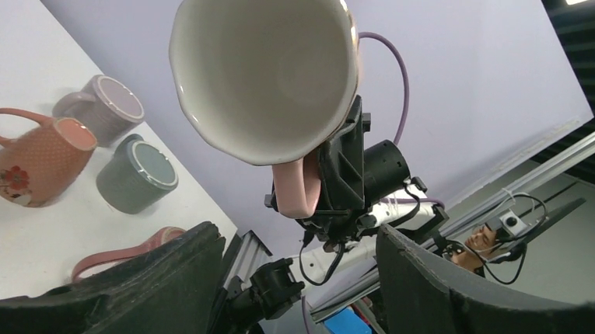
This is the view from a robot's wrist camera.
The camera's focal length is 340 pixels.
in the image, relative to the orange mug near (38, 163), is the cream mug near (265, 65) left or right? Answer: right
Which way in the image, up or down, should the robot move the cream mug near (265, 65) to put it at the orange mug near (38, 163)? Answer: down
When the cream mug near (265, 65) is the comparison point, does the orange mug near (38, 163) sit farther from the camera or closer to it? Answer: farther
